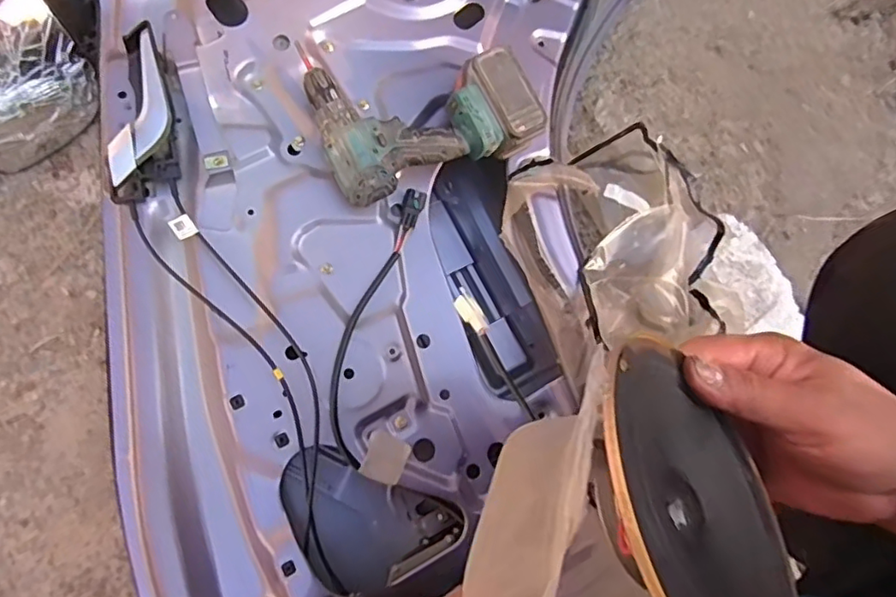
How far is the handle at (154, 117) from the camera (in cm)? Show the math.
Endpoints: (131, 31), (146, 197)
Real size: about 18.2 cm
Apparent size = sqrt((146 - 131)^2 + (197 - 31)^2) = 167 px
Focal length: about 590 px
Depth = focal length * real size / apparent size = 590 * 18.2 / 167 = 64.3 cm
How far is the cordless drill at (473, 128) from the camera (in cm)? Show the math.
Endpoints: (316, 126), (545, 126)
Real size: about 26.0 cm
Apparent size = 545 - 316 = 229 px
Depth = focal length * real size / apparent size = 590 * 26.0 / 229 = 67.0 cm
